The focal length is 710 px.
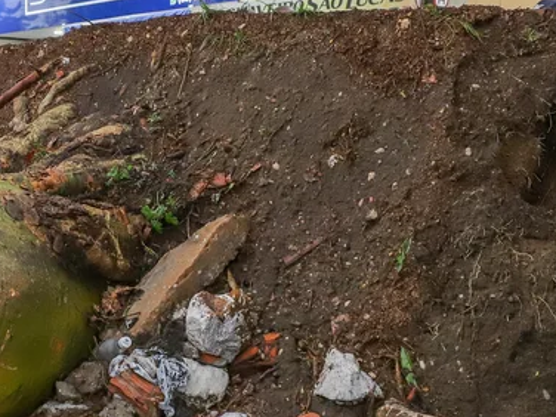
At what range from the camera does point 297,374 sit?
8.34 feet

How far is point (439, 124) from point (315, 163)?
48 cm

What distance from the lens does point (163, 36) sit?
3.83m

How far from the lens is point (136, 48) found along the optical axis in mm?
3926

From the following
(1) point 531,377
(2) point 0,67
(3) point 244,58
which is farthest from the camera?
(2) point 0,67

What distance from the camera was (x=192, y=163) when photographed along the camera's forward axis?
3.29m

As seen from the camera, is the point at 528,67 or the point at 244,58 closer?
the point at 528,67

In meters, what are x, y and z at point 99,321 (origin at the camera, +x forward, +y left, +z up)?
(2.70, 0.68, -0.44)

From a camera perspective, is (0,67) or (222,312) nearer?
(222,312)

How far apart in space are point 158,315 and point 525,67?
1.63 meters

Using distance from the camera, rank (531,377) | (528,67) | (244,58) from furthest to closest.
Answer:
(244,58) → (528,67) → (531,377)

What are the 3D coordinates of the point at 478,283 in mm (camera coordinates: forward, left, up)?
(2571, -619, -244)

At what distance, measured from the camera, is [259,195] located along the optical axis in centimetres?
310

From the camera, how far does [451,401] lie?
2.37 meters

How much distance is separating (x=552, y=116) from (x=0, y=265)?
2.09 meters

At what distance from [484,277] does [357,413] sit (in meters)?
0.62

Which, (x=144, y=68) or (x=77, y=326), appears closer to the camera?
(x=77, y=326)

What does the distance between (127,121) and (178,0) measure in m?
14.2

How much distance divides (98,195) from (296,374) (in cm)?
119

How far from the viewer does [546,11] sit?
121 inches

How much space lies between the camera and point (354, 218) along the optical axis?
9.39 ft

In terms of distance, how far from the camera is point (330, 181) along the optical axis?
9.85 ft

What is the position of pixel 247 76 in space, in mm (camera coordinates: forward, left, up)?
(3442, 156, 622)
